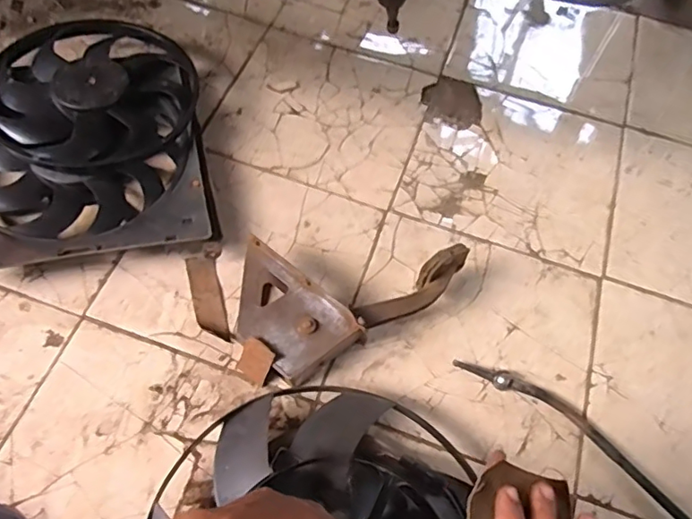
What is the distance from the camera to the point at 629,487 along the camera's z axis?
828 mm

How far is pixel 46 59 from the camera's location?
1.009 meters

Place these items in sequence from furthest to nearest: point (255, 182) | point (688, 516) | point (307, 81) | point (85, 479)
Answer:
1. point (307, 81)
2. point (255, 182)
3. point (688, 516)
4. point (85, 479)

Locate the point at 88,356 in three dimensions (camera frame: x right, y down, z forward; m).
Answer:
(-0.395, 0.149, 0.822)

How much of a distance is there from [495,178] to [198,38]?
67.9cm

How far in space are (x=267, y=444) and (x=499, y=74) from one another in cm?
95.5

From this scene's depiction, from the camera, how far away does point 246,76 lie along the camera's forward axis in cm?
118.1

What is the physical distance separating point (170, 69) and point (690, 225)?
3.355ft

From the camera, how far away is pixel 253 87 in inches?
46.10

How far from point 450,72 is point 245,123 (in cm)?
46.7

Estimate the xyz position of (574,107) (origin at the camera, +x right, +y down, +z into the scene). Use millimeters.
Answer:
(475, -313, 1242)

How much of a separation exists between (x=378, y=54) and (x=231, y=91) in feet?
1.114

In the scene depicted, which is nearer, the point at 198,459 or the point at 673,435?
the point at 198,459

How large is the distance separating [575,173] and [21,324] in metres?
1.027

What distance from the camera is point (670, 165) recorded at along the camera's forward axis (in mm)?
1169

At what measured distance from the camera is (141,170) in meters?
0.948

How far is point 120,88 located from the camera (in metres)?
0.983

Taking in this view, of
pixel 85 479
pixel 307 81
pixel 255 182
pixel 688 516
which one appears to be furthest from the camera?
pixel 307 81

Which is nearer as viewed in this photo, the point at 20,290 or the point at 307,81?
the point at 20,290

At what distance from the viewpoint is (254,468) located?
71.4 centimetres

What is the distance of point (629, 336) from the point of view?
963mm

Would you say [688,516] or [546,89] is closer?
[688,516]

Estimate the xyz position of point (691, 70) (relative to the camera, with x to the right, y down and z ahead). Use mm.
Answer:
(751, -408, 1321)
